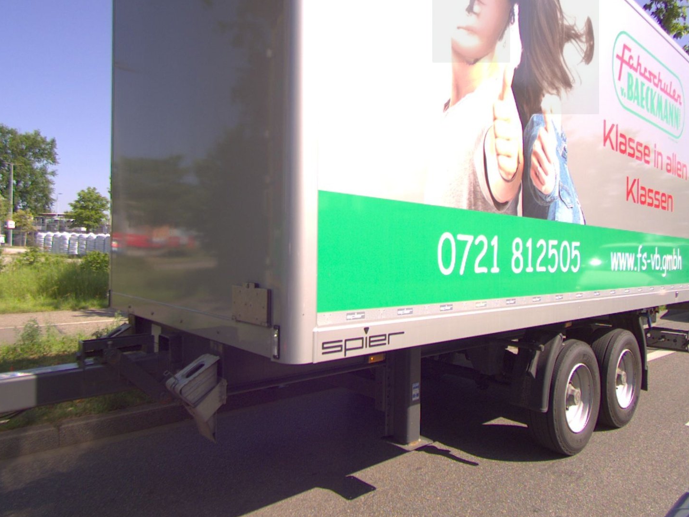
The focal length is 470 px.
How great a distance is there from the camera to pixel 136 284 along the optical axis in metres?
3.41

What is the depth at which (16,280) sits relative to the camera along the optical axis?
11.2 m

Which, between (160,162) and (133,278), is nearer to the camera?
(160,162)

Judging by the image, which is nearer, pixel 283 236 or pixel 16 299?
pixel 283 236

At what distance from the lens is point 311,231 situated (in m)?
1.92

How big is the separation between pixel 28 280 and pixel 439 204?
12335mm

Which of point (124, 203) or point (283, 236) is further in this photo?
point (124, 203)

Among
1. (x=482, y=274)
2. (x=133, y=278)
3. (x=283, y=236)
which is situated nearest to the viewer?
(x=283, y=236)

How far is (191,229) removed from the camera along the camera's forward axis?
8.80 feet

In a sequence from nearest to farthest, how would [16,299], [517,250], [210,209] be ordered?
1. [210,209]
2. [517,250]
3. [16,299]

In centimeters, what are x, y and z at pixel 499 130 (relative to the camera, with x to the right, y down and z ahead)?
(90, -72, 282)

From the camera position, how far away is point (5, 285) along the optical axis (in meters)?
10.9

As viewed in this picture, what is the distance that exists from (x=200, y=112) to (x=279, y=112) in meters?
0.81

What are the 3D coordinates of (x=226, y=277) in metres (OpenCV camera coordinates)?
(-0.60, 0.09, 2.39)

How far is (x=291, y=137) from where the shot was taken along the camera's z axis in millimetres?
2009

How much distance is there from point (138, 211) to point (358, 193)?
2.05m

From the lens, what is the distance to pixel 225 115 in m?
2.38

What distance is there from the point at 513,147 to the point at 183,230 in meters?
2.03

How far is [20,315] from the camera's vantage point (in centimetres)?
954

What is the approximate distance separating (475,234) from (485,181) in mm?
310

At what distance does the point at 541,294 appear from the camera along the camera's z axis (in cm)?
308

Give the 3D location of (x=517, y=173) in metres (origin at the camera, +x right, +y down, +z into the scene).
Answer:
(1.05, -0.50, 2.94)

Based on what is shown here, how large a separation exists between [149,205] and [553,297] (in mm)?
2782
